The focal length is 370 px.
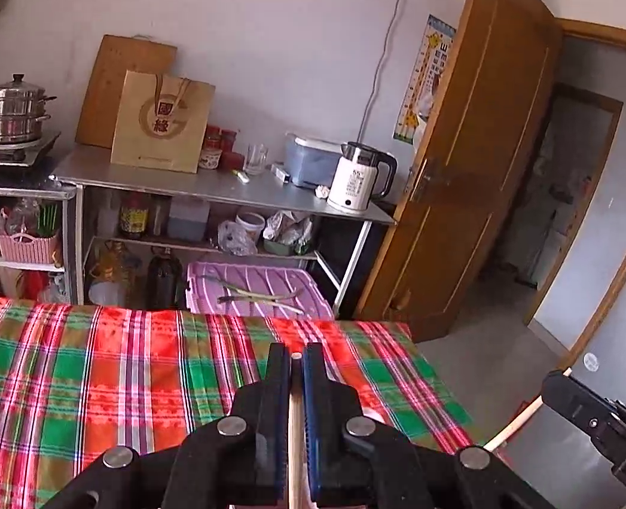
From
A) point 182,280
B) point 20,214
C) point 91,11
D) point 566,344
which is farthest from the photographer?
point 566,344

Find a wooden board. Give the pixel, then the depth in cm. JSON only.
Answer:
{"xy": [118, 78], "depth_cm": 112.8}

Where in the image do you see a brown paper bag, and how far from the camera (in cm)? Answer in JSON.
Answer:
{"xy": [163, 122], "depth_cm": 108.5}

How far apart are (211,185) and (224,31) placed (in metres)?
0.66

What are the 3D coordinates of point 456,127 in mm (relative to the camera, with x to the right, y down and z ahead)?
(571, -501, 1319)

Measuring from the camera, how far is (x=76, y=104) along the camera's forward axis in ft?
3.71

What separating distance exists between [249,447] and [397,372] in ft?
1.93

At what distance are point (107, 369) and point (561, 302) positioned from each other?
3.06 meters

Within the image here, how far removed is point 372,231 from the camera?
145.4 cm

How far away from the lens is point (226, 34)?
4.083 ft

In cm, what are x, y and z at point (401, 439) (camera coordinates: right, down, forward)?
(2.0, 4.2, 7.4)

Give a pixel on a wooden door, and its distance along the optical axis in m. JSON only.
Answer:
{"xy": [470, 151], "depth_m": 1.425}

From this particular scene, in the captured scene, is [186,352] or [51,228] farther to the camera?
[51,228]

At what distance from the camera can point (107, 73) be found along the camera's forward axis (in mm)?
1106

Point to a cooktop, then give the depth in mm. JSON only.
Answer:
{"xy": [3, 156], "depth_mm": 779}

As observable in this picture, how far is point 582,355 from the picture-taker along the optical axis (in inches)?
34.18

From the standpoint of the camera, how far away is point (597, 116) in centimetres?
226.8

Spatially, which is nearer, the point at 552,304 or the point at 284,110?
the point at 284,110

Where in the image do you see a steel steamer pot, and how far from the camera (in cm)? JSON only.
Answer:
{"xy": [14, 110], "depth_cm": 80.9}

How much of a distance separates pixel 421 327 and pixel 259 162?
1.23 m

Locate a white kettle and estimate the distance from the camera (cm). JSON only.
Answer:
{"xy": [359, 177], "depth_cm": 124.7}

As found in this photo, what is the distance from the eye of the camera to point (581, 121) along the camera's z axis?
2514 mm

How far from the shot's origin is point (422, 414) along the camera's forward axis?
0.53 metres
